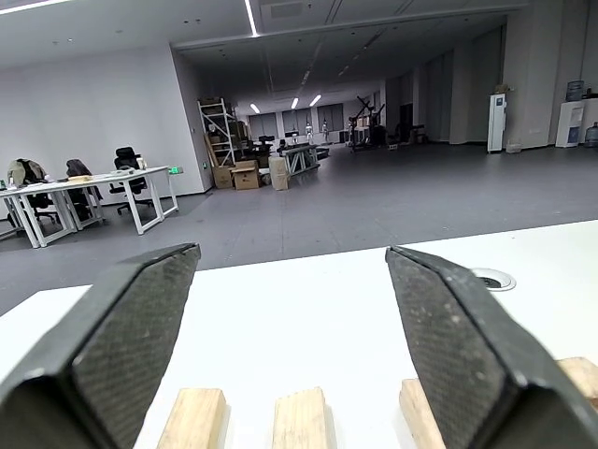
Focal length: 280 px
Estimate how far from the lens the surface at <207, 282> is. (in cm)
45

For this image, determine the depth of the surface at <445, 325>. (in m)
0.06

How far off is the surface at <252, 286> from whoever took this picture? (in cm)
41

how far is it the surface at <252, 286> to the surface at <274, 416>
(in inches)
9

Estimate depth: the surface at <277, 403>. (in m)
0.21

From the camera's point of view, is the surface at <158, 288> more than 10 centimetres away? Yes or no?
No

